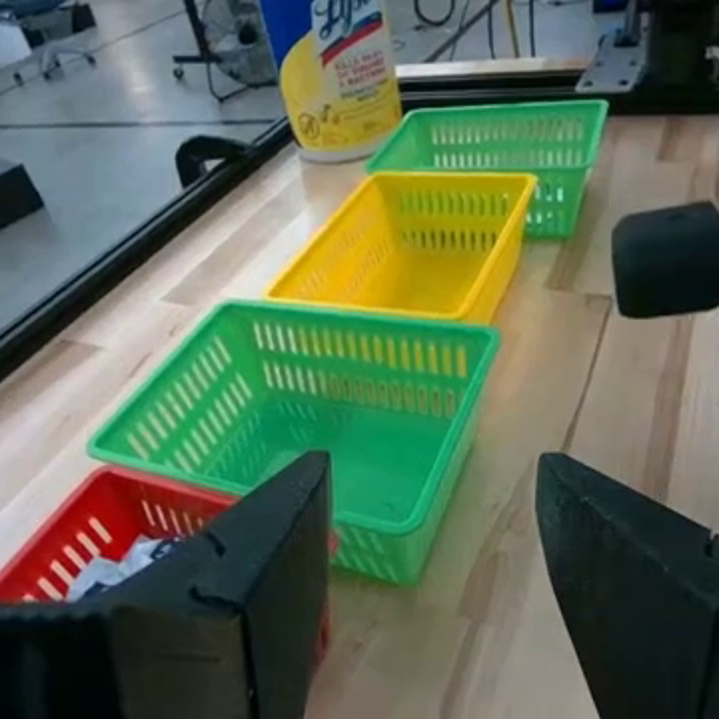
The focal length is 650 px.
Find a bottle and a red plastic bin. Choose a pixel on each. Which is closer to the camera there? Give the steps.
Bottle: at (328, 32), depth ≈ 53.2 cm
Red plastic bin: at (124, 506), depth ≈ 26.2 cm
Compare the depths: 26.2 < 53.2
Answer: red plastic bin
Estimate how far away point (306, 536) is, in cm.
8.5
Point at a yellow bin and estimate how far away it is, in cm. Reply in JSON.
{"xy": [408, 256], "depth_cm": 44.5}
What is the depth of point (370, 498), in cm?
29.5
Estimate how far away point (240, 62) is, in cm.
367.6
